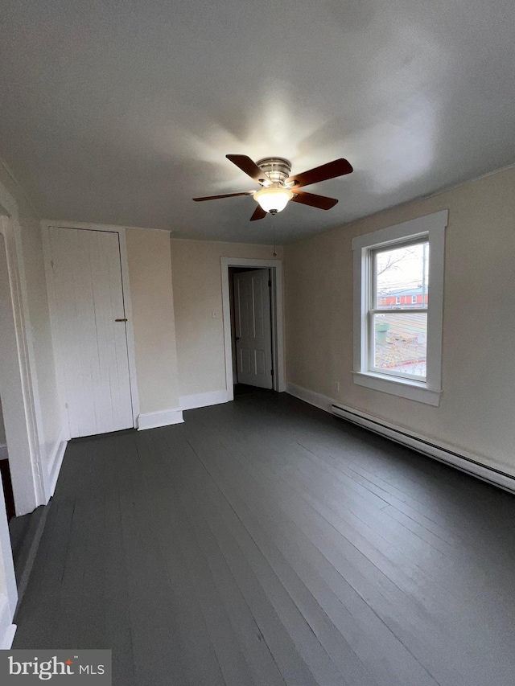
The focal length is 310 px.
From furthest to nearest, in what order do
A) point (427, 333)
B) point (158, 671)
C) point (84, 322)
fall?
point (84, 322) > point (427, 333) > point (158, 671)

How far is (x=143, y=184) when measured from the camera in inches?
92.4

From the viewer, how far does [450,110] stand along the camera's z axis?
1.56m

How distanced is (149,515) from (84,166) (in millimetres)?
2374

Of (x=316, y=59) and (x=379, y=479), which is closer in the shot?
(x=316, y=59)

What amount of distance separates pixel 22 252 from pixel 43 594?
215cm

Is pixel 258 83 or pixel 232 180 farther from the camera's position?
pixel 232 180

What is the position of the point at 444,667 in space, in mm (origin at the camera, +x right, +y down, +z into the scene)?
(720, 1251, 1208)

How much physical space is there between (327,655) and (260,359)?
13.9 feet

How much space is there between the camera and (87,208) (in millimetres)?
2871

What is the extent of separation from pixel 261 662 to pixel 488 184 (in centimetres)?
318

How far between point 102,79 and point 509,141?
2222 mm

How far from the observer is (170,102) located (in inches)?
56.8

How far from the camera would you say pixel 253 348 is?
5512 millimetres

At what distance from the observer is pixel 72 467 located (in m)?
2.87

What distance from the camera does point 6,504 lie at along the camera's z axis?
242 centimetres

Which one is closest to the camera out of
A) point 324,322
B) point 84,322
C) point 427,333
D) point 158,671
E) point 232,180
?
point 158,671

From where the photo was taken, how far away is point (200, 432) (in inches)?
142

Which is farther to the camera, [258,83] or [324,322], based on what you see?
[324,322]

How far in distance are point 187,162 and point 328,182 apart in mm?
1081

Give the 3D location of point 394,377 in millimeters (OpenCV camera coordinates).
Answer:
(1446, 365, 3309)

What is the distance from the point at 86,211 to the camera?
2.96m

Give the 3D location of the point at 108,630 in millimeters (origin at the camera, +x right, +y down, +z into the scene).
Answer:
(-657, 1263, 1381)
